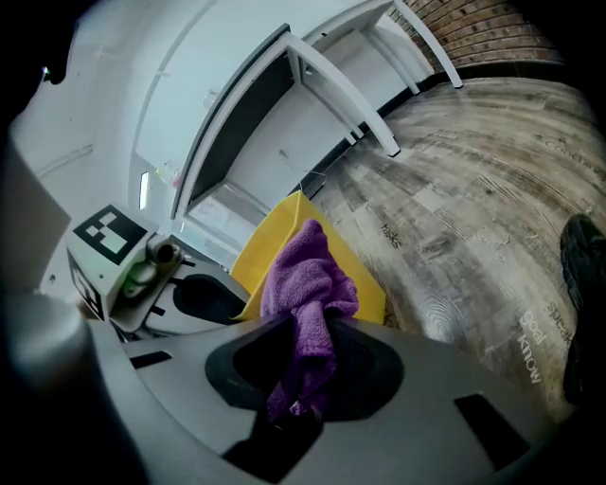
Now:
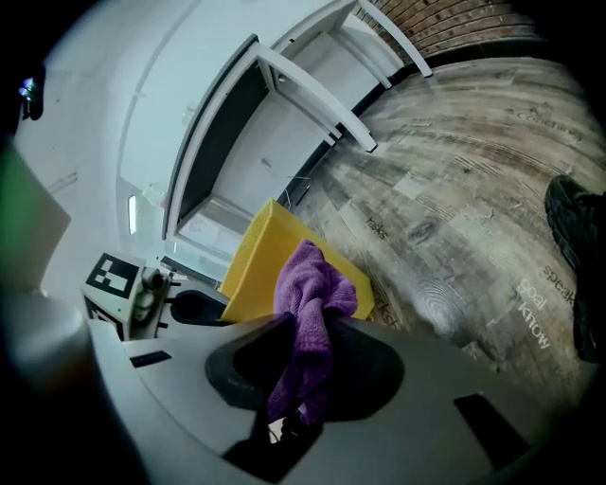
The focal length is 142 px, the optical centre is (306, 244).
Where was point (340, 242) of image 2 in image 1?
[351, 245]
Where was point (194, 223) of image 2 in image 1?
[204, 205]
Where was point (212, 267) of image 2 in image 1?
[217, 251]
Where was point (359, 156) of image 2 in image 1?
[380, 159]
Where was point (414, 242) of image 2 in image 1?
[427, 257]
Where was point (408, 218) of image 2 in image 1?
[425, 231]
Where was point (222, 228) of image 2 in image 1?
[232, 214]
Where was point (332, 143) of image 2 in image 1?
[353, 142]
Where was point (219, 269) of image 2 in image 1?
[223, 254]
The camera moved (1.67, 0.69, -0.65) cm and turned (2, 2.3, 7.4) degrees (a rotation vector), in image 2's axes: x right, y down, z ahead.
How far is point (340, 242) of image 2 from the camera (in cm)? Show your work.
Match in image 1: (351, 245)
Lens distortion: small
With the camera's turn undone = (351, 245) rotated by (-2, -2.3, -7.4) degrees = (345, 245)
Shift in x = 345 - 340 = 5 px, too small to triangulate
Estimated depth ~ 49.5 cm
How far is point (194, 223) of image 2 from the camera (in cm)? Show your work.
Match in image 1: (204, 205)
Lens distortion: too large to triangulate
Estimated depth ~ 113.2 cm
